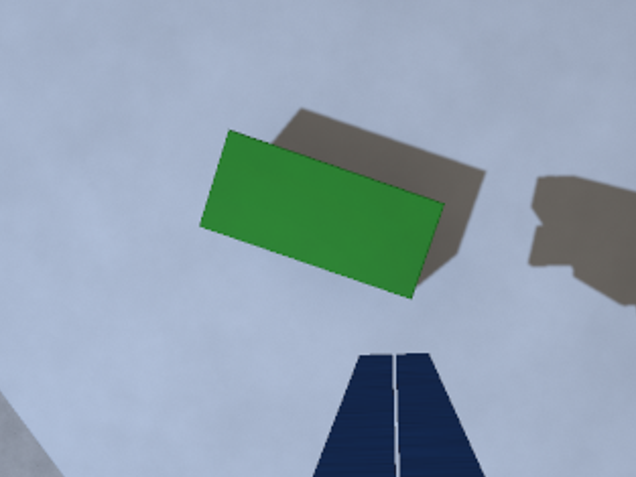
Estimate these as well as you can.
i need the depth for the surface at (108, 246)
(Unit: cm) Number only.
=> 37.1
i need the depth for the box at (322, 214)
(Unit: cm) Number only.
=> 28.6
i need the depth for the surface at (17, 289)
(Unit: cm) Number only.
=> 37.9
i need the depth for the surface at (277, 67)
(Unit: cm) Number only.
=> 35.8
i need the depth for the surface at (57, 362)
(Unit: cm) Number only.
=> 37.4
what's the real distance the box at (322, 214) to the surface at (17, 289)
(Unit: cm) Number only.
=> 20.2
